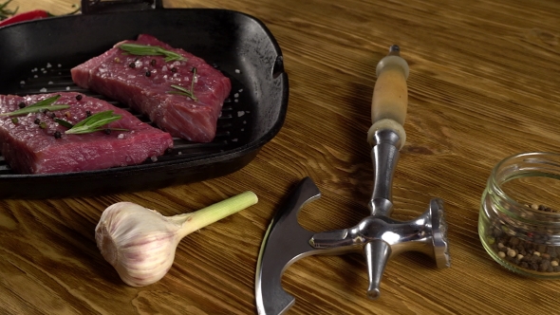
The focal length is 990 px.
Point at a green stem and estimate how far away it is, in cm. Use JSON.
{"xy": [214, 213], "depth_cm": 70.4}
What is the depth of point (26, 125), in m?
0.755
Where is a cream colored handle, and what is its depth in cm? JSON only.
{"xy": [390, 96], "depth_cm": 76.1}
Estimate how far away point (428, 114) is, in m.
0.825
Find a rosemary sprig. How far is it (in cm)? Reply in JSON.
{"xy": [151, 51], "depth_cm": 84.7}
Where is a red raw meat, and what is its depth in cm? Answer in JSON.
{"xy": [157, 87], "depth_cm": 81.4}
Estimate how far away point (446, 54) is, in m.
0.903
